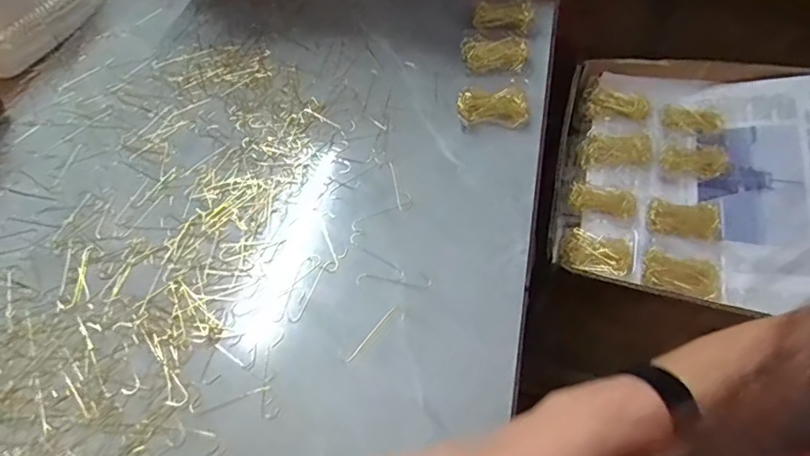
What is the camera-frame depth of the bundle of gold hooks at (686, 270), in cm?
53.1
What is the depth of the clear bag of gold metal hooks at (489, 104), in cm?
52.9
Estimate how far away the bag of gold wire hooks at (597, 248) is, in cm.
55.1
